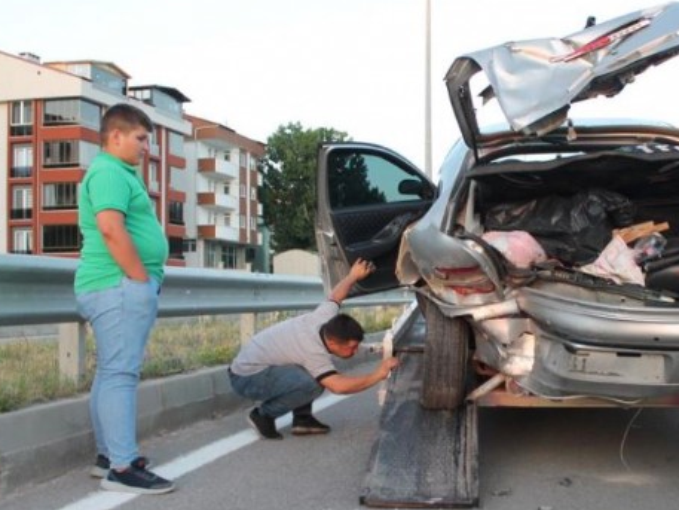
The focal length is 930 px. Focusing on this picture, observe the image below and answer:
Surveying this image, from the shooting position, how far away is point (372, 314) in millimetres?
12707

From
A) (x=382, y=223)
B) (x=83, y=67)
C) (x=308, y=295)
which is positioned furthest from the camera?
(x=83, y=67)

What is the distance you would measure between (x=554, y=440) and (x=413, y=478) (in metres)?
1.53

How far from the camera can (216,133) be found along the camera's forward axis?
76840mm

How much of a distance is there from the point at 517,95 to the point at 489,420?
2.56m

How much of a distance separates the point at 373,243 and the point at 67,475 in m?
2.67

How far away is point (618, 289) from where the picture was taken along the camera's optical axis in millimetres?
4336

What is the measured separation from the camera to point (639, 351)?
417 cm

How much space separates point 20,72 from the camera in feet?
206

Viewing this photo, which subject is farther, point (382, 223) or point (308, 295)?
point (308, 295)

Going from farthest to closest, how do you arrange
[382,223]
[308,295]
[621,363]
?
1. [308,295]
2. [382,223]
3. [621,363]

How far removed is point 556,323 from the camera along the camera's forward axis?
4.26 m

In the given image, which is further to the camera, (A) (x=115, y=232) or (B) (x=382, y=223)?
(B) (x=382, y=223)

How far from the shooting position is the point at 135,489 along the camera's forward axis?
4473 mm

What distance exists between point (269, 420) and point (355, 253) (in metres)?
1.34

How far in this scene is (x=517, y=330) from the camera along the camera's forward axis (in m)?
4.57

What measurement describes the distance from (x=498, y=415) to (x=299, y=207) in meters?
67.2

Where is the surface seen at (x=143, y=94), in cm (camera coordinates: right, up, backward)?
(-1457, 1195, -7011)

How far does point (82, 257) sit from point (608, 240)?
2.80m

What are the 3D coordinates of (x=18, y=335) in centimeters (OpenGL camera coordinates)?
(-281, -70, -833)

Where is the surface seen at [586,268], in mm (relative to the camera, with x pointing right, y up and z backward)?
(1217, -66, -4515)

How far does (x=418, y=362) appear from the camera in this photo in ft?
19.3
